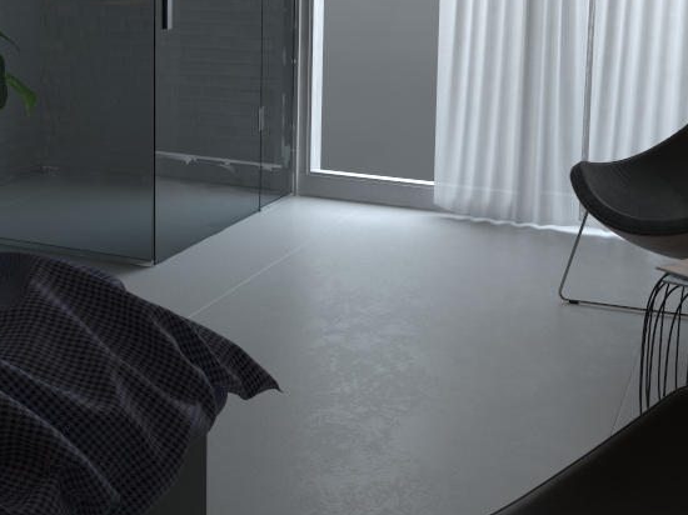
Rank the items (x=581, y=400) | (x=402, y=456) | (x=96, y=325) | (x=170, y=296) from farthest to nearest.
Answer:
(x=170, y=296), (x=581, y=400), (x=402, y=456), (x=96, y=325)

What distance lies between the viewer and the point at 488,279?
12.6 feet

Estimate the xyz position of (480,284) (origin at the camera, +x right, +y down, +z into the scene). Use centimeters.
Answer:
(46, 9, 379)

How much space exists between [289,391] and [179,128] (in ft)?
4.42

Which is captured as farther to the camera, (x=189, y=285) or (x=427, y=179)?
(x=427, y=179)

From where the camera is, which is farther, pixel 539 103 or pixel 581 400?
pixel 539 103

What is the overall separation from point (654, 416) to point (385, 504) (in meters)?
0.75

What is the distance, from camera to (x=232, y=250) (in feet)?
13.4

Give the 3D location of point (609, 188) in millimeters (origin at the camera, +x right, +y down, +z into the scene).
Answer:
(841, -220, 3515)

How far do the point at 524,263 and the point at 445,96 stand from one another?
0.87 m

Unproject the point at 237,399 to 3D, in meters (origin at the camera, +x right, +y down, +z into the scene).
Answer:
(-0.27, 0.35, 2.86)

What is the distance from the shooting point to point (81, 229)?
3.96 m

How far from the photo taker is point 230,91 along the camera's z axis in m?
4.23

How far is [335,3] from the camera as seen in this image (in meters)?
4.71

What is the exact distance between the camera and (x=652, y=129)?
4247 mm

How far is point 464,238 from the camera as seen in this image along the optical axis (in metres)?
4.33

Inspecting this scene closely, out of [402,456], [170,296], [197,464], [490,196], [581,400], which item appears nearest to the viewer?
[197,464]

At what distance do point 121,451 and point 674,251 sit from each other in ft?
6.66

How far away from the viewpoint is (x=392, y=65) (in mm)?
4686

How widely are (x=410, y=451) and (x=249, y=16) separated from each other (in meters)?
2.24

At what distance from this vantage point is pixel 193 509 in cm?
207

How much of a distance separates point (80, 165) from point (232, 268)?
65 centimetres

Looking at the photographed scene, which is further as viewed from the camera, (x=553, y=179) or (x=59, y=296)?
(x=553, y=179)
